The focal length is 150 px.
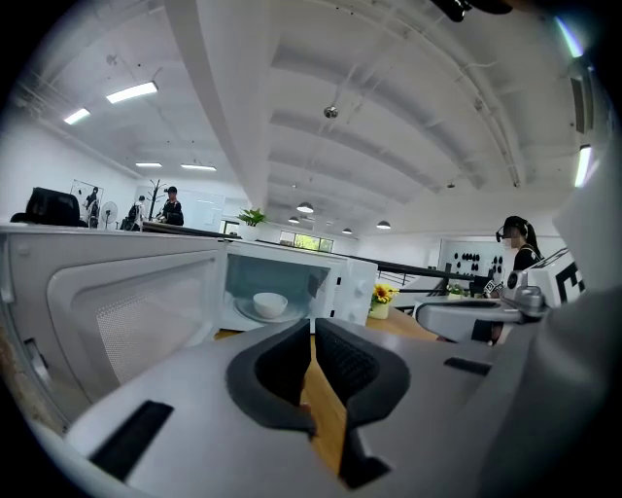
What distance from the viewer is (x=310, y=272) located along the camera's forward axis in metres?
0.60

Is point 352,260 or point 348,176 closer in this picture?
point 352,260

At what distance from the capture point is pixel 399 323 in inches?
22.54

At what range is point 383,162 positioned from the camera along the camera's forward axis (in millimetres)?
3288

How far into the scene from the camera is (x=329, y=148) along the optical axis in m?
3.23

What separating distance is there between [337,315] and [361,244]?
233.04 inches

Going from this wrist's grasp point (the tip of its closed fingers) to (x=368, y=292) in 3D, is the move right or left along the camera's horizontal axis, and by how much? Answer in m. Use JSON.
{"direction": "right", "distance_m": 0.161}

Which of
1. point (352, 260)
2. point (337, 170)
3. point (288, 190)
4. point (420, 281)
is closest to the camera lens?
point (352, 260)

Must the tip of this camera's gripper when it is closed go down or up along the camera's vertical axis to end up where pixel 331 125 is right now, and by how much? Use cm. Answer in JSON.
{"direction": "up", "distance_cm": 266.3}

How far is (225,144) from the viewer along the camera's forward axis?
1463 mm

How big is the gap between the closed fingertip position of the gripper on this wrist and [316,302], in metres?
0.39

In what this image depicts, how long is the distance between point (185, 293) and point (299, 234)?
5.77 metres

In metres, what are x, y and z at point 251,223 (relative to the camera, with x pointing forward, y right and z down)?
(0.421, -0.183, -0.080)

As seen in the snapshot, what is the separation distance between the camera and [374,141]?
2.77 meters

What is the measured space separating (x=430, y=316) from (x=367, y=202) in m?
5.93

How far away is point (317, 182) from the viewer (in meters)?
4.61

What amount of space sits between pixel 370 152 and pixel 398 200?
2.60 meters

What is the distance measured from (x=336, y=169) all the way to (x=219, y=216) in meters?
3.79

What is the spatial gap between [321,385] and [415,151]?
4.30m

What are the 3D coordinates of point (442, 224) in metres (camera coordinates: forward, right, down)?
(4.265, 4.766, -0.928)

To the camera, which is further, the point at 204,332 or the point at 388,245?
the point at 388,245

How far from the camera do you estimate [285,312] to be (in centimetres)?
45.2

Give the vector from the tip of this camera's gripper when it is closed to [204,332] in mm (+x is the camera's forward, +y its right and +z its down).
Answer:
(136, -235, 122)

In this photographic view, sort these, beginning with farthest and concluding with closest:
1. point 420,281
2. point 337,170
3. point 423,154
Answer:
point 337,170
point 420,281
point 423,154

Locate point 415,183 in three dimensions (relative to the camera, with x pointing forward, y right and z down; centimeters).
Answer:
(379.5, 323.3, -207.2)

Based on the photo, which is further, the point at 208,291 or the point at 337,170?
the point at 337,170

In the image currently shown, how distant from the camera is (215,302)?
0.982 ft
